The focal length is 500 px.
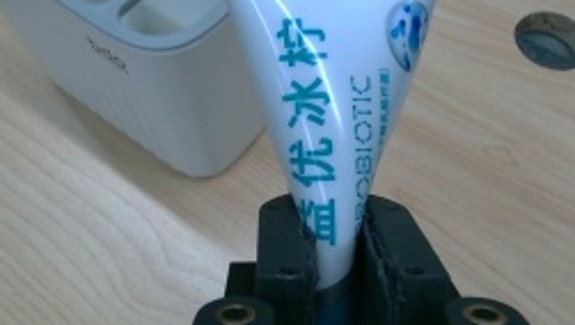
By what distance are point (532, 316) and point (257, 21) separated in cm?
22.9

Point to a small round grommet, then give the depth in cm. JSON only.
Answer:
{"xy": [553, 40], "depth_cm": 34.3}

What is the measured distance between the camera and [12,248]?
26.2 cm

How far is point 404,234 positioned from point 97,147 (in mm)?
244

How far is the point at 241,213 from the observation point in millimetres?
271

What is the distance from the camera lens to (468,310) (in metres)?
0.07

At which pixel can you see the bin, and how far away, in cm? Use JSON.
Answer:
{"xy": [134, 56], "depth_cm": 18.9}

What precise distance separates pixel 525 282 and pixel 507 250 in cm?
1.9

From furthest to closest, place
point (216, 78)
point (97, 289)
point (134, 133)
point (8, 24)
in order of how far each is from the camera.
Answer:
point (8, 24), point (134, 133), point (97, 289), point (216, 78)

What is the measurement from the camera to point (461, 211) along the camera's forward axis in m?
0.27

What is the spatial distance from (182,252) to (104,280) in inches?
1.65

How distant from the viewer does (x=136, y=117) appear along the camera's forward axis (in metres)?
0.25

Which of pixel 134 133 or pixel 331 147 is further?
pixel 134 133

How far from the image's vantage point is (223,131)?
0.812ft

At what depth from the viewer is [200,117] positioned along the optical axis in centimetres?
22.5

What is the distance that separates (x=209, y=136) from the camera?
0.24 m

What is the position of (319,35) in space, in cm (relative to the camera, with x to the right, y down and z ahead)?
(0.5, -2.0, 8.1)

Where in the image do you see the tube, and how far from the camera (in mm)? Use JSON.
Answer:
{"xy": [328, 76], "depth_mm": 83}

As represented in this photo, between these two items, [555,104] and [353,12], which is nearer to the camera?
[353,12]

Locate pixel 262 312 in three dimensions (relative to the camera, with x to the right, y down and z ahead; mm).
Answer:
(-4, 21, 69)
